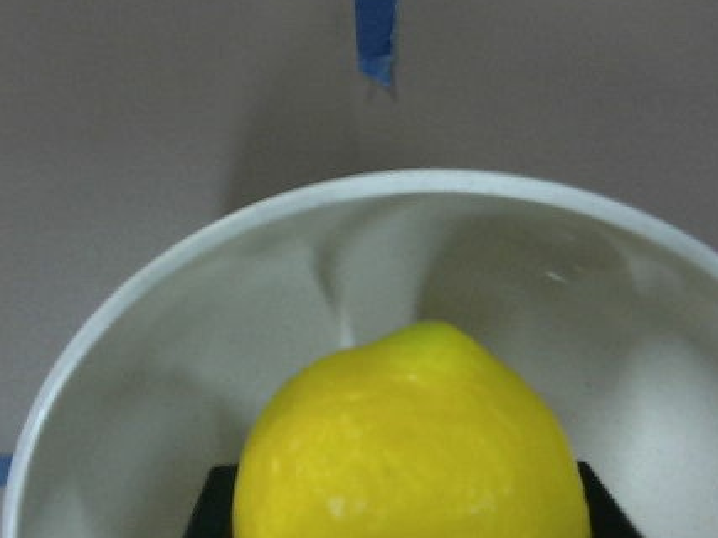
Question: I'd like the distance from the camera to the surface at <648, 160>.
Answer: Somewhere near 18.7 cm.

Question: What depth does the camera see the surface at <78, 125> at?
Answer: 19.0 cm.

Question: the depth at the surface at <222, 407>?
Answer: That's 19.9 cm.

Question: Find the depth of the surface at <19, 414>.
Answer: I'd estimate 21.5 cm.

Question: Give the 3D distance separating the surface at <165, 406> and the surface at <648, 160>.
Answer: Just about 13.0 cm.

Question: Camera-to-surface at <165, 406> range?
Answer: 19.1 cm or so.

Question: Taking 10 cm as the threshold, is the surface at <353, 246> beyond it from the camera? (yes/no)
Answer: yes

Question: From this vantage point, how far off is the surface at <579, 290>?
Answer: The camera is 19.4 cm from the surface at <579, 290>.

